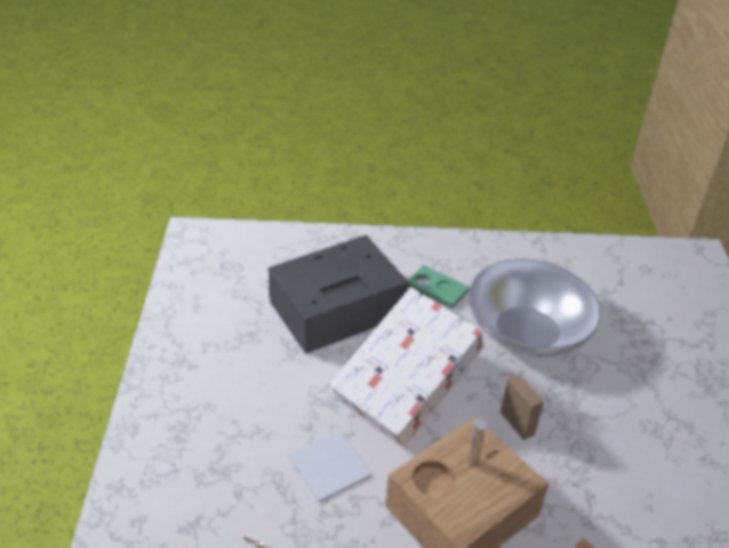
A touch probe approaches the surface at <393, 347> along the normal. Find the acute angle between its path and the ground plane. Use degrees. Approximately 69 degrees.
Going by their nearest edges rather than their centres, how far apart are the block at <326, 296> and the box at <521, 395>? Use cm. Approximately 20 centimetres.
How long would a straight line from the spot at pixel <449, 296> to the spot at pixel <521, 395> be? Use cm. Approximately 23 centimetres.
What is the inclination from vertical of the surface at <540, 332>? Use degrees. Approximately 90 degrees.
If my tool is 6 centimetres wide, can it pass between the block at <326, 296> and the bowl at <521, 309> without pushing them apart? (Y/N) Y.
